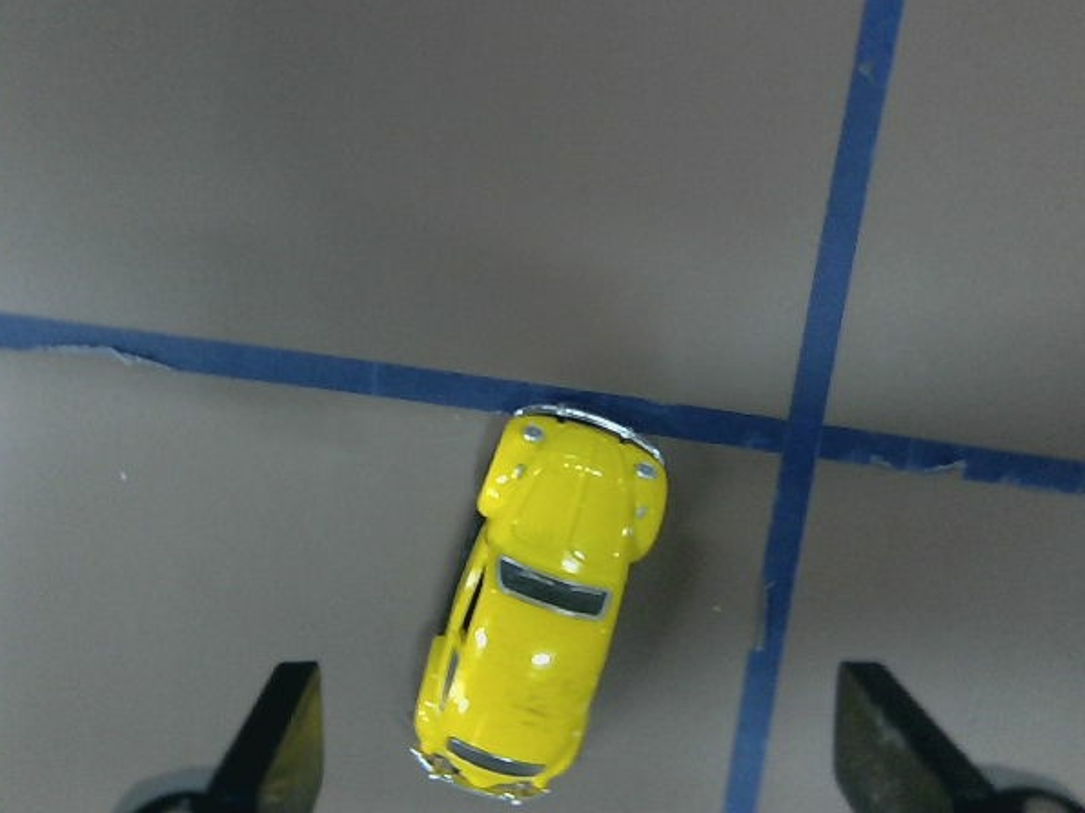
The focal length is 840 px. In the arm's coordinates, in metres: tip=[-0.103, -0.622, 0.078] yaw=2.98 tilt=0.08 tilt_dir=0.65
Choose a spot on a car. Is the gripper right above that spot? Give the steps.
Car: at (572, 495)
Where the gripper would land: (568, 590)
Gap right in the picture ≈ 0.001 m
Gap up in the picture ≈ 0.023 m
Picture right, in the arm's axes = (cos(yaw), sin(yaw)) = (cos(2.98), sin(2.98)) = (-0.987, 0.161)
Picture up, in the arm's axes = (-sin(yaw), cos(yaw)) = (-0.161, -0.987)
Move = gap right × picture right + gap up × picture up = 0.001 × (-0.987, 0.161) + 0.023 × (-0.161, -0.987) = (-0.005, -0.023) m
Goal = tip + move = (-0.103, -0.622) + (-0.005, -0.023) = (-0.108, -0.645) m
Distance to move = √((-0.005)² + (-0.023)²) = 0.024 m
Lined up (within 0.02 m)? 0.024 ≥ 0.02, so no
